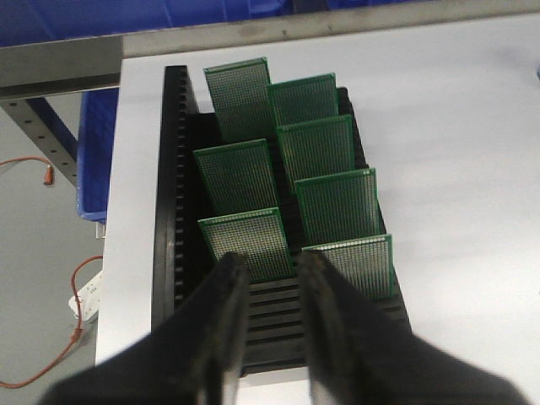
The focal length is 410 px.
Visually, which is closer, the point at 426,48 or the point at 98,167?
the point at 426,48

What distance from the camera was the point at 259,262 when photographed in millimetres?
332

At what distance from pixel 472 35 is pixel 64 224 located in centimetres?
117.5

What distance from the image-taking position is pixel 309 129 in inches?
13.09

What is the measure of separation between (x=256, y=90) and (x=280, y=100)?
39 millimetres

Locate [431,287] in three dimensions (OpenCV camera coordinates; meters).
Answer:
(0.139, 0.090, 0.361)

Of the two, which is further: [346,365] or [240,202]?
[240,202]

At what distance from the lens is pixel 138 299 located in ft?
1.202

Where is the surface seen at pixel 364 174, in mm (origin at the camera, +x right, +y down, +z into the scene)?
(69, -7, 305)

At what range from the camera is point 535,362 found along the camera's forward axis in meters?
0.327

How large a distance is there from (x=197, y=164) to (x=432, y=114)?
0.262 meters

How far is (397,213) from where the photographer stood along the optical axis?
396 mm

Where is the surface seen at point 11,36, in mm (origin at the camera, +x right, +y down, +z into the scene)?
(-297, -168, 477)

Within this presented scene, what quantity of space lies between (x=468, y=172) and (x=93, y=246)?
42.55 inches

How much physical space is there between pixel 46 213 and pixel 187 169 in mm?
1126

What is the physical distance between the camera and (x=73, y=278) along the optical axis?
1156 millimetres

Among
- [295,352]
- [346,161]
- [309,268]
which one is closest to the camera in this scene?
[309,268]

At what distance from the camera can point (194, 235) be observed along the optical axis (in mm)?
322

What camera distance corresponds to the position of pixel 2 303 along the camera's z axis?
1134 millimetres

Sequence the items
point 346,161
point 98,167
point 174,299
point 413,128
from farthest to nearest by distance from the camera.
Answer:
point 98,167, point 413,128, point 346,161, point 174,299

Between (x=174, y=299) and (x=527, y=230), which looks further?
(x=527, y=230)

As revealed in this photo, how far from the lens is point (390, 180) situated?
414mm

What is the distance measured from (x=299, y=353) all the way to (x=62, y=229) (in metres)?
1.125
